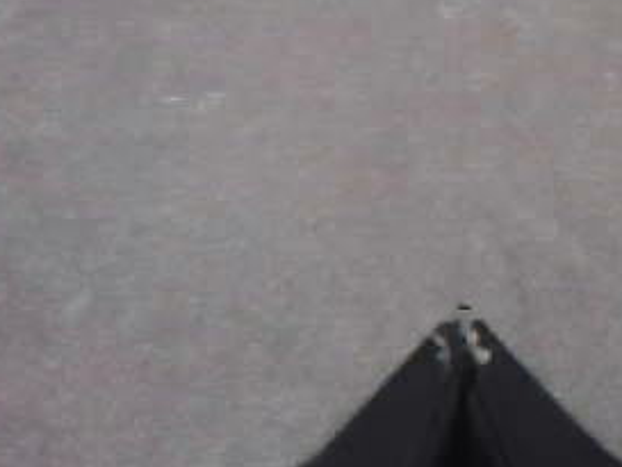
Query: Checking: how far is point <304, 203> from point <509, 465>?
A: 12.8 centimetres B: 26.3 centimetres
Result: B
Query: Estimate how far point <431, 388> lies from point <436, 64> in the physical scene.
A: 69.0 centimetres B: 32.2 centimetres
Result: B
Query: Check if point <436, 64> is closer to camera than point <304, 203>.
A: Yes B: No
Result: B
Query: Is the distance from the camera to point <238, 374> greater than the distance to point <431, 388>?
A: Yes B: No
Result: A
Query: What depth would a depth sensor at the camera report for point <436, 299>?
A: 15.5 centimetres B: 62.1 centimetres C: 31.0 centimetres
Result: C
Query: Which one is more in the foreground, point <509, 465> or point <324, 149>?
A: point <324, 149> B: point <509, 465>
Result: B
